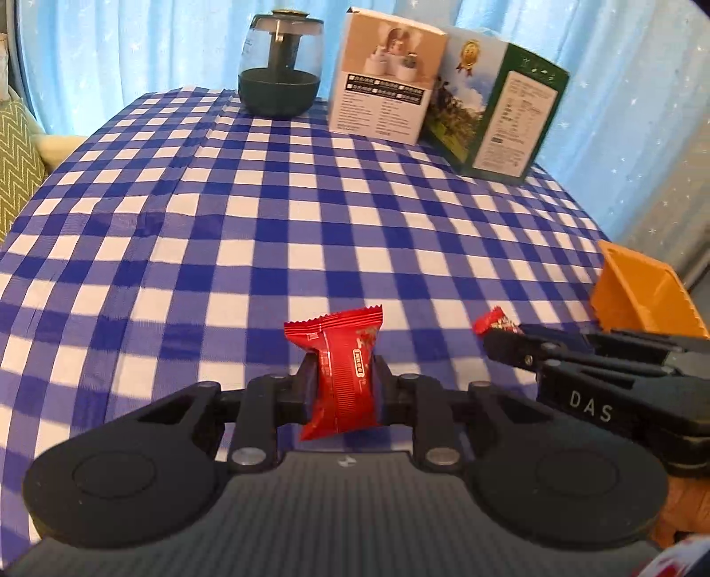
### depth of pixel (613,213)
Measure in mm.
754 millimeters

### At what distance from the camera does pixel (168,251) appear, in mm?
234 millimeters

### distance camera pixel (577,491)
Measure in mm.
40 millimeters

### I'd like to know which is nearer the camera: pixel (233,18) or pixel (304,198).
Pixel (304,198)

